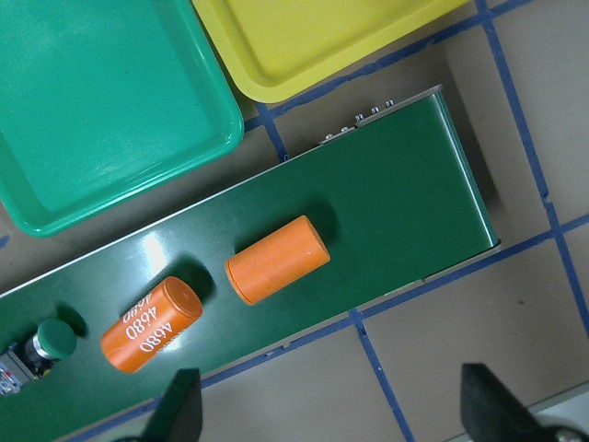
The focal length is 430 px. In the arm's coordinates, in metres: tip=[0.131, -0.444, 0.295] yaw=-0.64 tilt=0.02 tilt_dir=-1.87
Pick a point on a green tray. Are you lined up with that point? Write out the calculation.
Green tray: at (117, 103)
Going straight down, the gripper lands at: (309, 260)
Offset right in the image ≈ -0.185 m
Offset up in the image ≈ 0.144 m
Image right, in the arm's axes = (cos(yaw), sin(yaw)) = (cos(-0.64), sin(-0.64)) = (0.802, -0.597)
Image up, in the arm's axes = (-sin(yaw), cos(yaw)) = (0.597, 0.802)
Move = offset right × image right + offset up × image up = -0.185 × (0.802, -0.597) + 0.144 × (0.597, 0.802) = (-0.062, 0.226) m
Goal = tip + move = (0.131, -0.444) + (-0.062, 0.226) = (0.069, -0.218) m
Distance to move = √((-0.062)² + 0.226²) = 0.234 m
Lined up (within 0.02 m)? 0.234 ≥ 0.02, so no
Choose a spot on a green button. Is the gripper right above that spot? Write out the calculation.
Green button: at (56, 336)
Going straight down, the gripper lands at: (309, 260)
Offset right in the image ≈ -0.230 m
Offset up in the image ≈ -0.071 m
Image right, in the arm's axes = (cos(yaw), sin(yaw)) = (cos(-0.64), sin(-0.64)) = (0.802, -0.597)
Image up, in the arm's axes = (-sin(yaw), cos(yaw)) = (0.597, 0.802)
Move = offset right × image right + offset up × image up = -0.230 × (0.802, -0.597) + (-0.071) × (0.597, 0.802) = (-0.227, 0.080) m
Goal = tip + move = (0.131, -0.444) + (-0.227, 0.080) = (-0.096, -0.364) m
Distance to move = √((-0.227)² + 0.080²) = 0.241 m
Lined up (within 0.02 m)? 0.241 ≥ 0.02, so no
